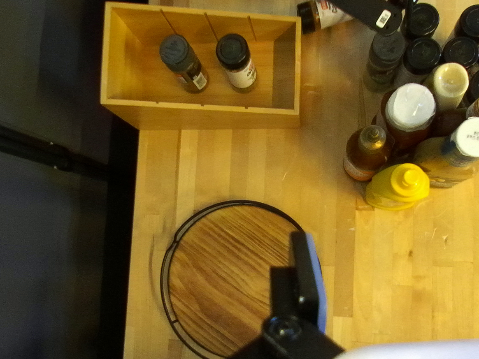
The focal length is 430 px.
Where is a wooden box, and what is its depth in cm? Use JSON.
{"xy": [168, 113], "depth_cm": 62.3}
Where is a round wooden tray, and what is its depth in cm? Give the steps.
Location: (228, 247)
Opposite edges: (190, 348), (251, 201)
Span in pixels = √((251 − 190)² + (348 − 201)²) = 159 px
Actual span ≈ 24.0 cm
Distance from the camera = focal length × actual span ÷ span in pixels = 430 × 24.0 ÷ 159 = 64.9 cm
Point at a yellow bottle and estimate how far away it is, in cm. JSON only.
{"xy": [398, 186], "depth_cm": 51.7}
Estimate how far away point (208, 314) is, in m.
0.650
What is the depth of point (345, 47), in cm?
68.0
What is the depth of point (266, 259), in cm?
64.4
